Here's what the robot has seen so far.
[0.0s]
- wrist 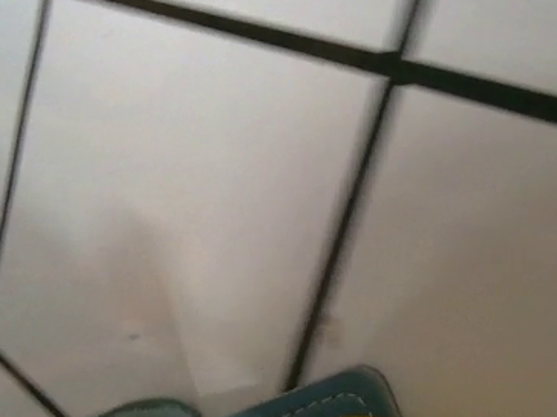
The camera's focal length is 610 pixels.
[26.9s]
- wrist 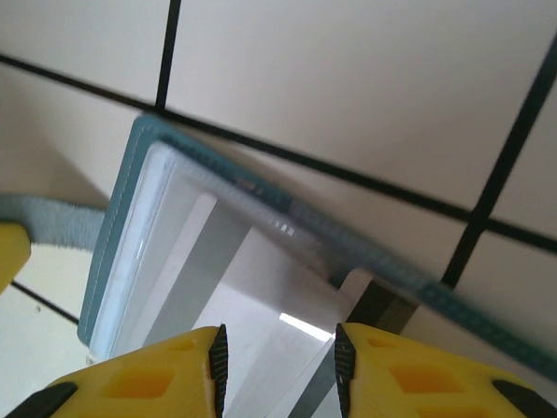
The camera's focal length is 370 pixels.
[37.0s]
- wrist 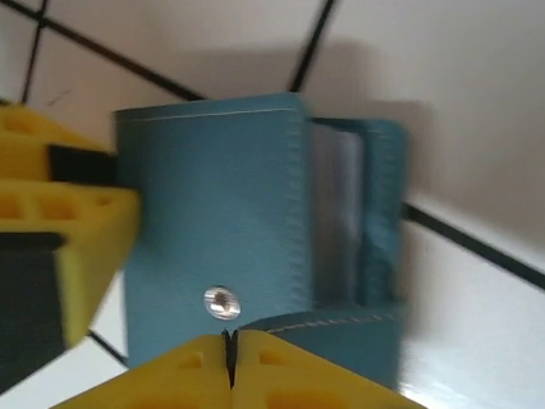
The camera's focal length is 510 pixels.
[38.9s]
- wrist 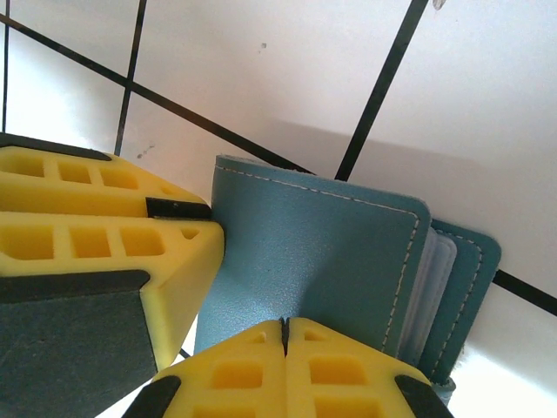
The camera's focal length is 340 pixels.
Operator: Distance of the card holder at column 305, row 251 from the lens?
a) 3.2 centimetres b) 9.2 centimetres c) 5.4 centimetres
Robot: b
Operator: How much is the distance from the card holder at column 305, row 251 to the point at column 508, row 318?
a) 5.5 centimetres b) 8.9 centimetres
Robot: a
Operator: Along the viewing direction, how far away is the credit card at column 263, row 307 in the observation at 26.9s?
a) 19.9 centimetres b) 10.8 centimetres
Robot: b
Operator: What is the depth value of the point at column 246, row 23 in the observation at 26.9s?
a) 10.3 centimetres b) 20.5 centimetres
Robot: a
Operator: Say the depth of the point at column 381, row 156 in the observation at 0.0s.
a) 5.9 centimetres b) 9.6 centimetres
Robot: b
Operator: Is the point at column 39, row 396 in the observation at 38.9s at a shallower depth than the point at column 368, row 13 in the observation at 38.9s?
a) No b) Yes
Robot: b
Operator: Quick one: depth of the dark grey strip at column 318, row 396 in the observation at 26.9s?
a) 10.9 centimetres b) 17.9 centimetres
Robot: a
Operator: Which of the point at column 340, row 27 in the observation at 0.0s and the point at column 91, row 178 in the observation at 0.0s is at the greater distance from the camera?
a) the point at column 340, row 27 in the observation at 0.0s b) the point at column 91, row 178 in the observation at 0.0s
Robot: b
